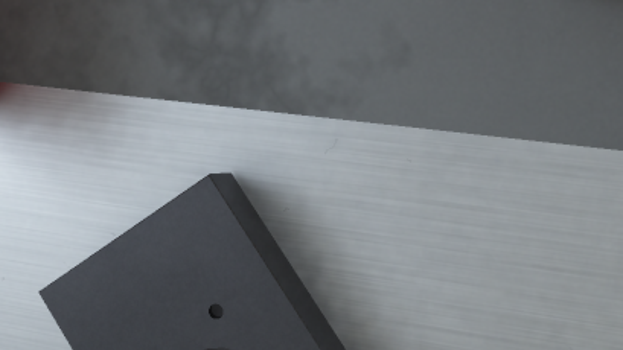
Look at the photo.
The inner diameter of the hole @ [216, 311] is 0.5 centimetres.
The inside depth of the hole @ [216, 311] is 0.3 centimetres.
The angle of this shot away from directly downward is 8°.
